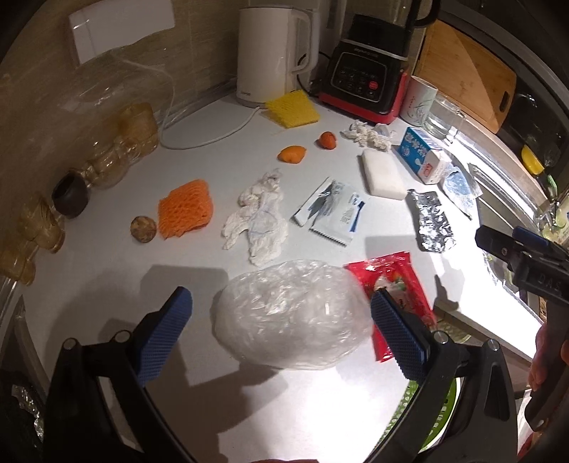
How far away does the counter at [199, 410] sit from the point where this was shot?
0.146 m
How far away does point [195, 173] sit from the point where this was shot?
0.315 m
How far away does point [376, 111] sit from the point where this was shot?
0.409 m
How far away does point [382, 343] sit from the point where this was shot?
0.188 m
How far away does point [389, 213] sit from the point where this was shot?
0.293 m
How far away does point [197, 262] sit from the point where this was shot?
0.234 m
